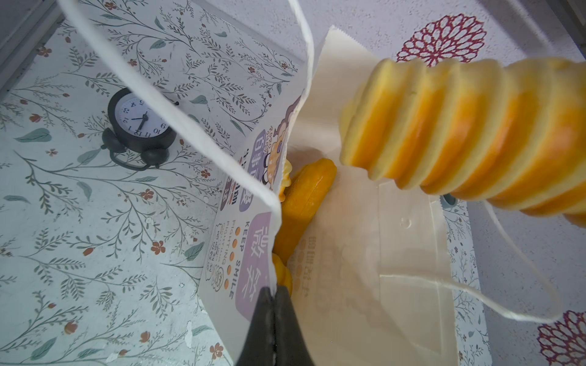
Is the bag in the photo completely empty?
No, it is not completely empty.
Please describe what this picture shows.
The picture shows an open, pale bag with yellow-orange items inside, a ridged yellow object close to the camera, and a dark round dial instrument resting on a floral-patterned surface.
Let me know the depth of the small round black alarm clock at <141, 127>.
302 mm
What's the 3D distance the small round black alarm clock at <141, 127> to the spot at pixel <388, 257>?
348 mm
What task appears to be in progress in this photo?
It appears that yellow items are being placed into or taken out of a bag.
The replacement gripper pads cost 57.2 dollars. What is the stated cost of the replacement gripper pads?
57.2 dollars
